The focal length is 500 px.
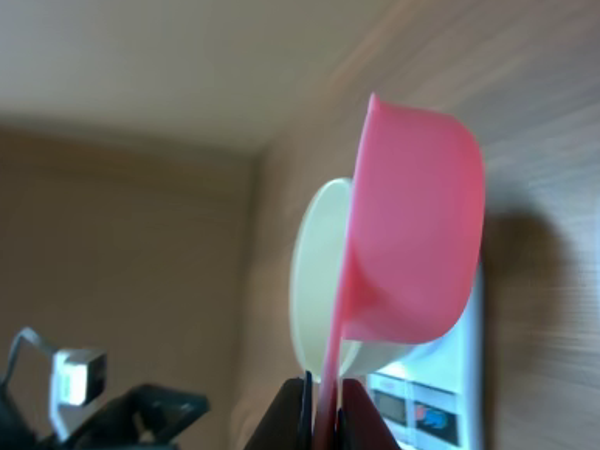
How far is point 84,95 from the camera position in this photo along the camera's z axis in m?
0.94

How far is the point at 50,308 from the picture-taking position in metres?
1.08

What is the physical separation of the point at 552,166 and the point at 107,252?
38.80 inches

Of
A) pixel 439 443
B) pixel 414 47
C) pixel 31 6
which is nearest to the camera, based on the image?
pixel 439 443

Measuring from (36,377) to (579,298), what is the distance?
3.518 ft

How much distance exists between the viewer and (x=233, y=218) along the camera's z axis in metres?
1.19

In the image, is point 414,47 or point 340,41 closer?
point 414,47

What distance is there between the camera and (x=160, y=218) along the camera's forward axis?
1.15 meters

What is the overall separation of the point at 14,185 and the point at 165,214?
0.31m

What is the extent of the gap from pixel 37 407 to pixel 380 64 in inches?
37.72

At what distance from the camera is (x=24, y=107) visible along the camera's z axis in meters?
1.03

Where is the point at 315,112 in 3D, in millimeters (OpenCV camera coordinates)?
(27, -187, 832)

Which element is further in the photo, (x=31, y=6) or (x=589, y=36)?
(x=31, y=6)

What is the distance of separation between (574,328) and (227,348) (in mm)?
942

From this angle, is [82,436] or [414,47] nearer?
[82,436]

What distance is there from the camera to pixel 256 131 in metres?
1.05

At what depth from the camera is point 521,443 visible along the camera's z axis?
1.067 ft

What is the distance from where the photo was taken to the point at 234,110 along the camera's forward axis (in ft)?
3.14

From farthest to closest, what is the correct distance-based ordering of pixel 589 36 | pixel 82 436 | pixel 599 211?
pixel 82 436 > pixel 589 36 > pixel 599 211

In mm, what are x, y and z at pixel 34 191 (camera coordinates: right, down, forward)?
(-562, -71, 1093)

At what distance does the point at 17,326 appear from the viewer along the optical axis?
105.7 centimetres

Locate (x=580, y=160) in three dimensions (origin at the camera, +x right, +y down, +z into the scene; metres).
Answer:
(0.178, -0.041, 0.308)

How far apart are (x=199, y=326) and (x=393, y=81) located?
76.8 centimetres
